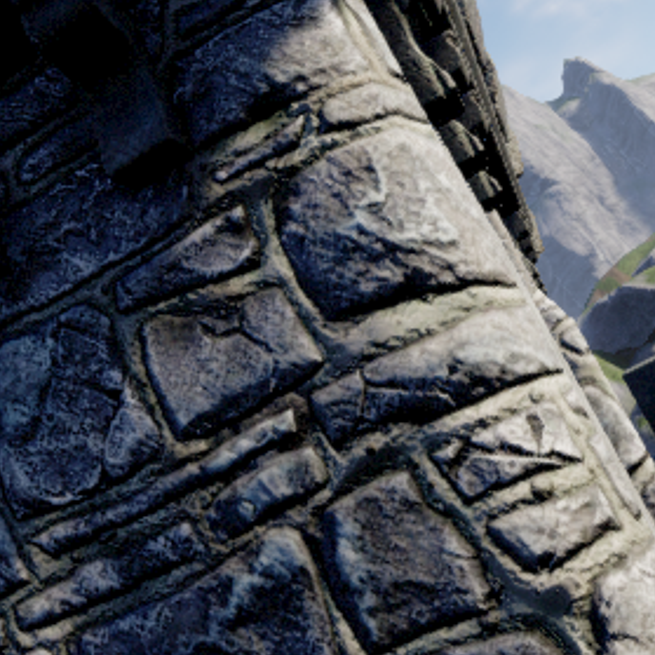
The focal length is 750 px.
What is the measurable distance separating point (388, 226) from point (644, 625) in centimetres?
171

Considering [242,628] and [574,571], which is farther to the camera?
[242,628]

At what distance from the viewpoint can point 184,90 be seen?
324 cm

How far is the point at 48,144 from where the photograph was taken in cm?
346

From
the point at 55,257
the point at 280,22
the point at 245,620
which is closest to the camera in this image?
the point at 245,620

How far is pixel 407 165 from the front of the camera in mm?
2988

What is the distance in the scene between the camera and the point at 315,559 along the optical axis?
288cm

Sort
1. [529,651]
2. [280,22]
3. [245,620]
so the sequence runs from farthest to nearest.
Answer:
1. [280,22]
2. [245,620]
3. [529,651]

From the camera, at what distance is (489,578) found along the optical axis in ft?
8.71

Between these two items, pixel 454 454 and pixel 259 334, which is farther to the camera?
pixel 259 334

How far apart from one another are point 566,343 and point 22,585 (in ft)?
13.3

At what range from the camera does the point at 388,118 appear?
304cm

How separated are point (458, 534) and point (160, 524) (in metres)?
1.21

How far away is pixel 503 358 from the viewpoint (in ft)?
9.16

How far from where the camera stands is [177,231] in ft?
10.5

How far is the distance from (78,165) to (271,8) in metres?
1.09

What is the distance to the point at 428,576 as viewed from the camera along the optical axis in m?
2.73

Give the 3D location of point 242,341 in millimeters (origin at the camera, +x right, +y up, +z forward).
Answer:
(-331, -53, 3055)

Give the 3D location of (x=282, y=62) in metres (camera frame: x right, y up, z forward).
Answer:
(-0.18, 1.10, 3.10)

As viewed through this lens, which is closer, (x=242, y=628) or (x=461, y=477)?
(x=461, y=477)

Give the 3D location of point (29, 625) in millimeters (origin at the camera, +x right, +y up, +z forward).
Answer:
(-1233, -1241, 3277)

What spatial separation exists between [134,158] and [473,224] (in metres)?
1.40

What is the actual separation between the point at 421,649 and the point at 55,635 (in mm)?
1549
